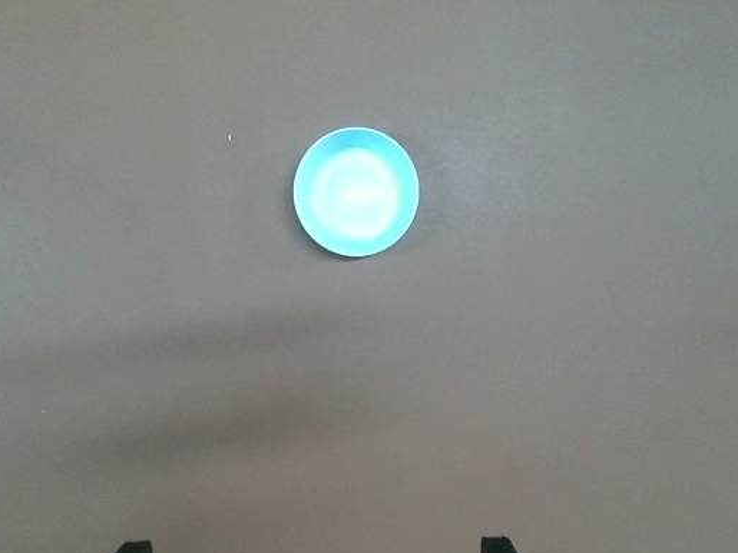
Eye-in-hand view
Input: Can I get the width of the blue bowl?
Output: 120 millimetres
